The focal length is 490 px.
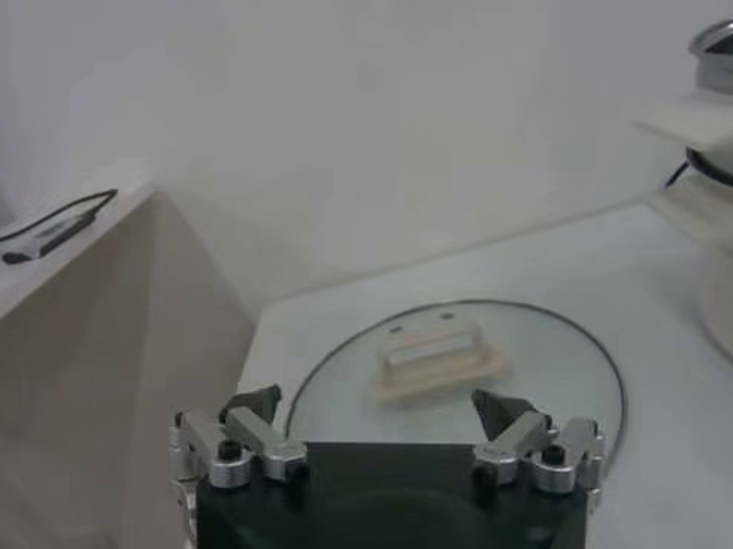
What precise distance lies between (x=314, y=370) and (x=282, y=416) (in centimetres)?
6.3

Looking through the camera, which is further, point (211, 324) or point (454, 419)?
point (211, 324)

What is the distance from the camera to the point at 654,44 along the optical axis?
54.0 centimetres

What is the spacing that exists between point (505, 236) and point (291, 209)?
274 millimetres

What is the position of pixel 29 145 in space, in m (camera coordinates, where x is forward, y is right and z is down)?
(0.567, -0.397, -0.152)

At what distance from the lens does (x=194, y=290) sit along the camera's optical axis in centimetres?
65.3

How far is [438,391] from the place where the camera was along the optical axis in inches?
16.53

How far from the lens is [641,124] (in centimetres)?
30.9

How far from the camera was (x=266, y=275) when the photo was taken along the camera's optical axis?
65.0cm

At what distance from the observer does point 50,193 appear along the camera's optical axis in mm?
592

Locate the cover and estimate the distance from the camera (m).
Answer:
(551,358), 0.418 m

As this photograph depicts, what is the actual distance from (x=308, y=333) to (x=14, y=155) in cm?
40.8

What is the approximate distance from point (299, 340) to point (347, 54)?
0.320m

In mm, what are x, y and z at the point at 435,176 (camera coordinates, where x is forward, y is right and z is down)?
(599, 83, -118)

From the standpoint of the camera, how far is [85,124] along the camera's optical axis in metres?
0.559

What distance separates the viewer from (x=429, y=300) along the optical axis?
21.85 inches

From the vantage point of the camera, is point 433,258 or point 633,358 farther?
point 433,258
